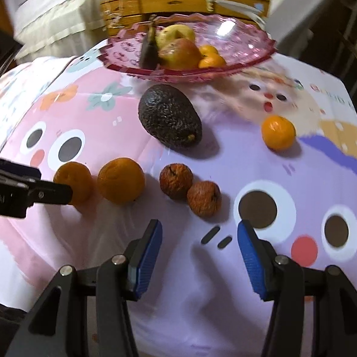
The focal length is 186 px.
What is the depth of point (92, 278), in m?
0.06
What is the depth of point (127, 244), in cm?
15.7
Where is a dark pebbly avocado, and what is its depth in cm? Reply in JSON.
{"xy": [170, 119], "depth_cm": 16.9}
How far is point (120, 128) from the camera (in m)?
0.22
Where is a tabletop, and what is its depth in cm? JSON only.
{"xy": [259, 160], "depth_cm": 19.9}
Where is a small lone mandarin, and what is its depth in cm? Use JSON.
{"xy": [278, 132], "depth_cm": 18.1}
